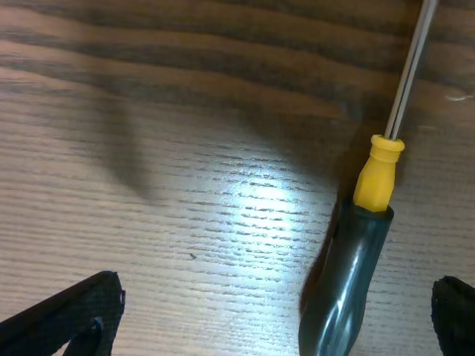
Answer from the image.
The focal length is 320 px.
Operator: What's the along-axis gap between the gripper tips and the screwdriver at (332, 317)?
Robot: Looks like 13 millimeters.
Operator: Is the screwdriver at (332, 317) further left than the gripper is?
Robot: no
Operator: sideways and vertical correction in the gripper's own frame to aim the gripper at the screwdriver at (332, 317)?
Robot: Move 21 millimeters right and 27 millimeters down.
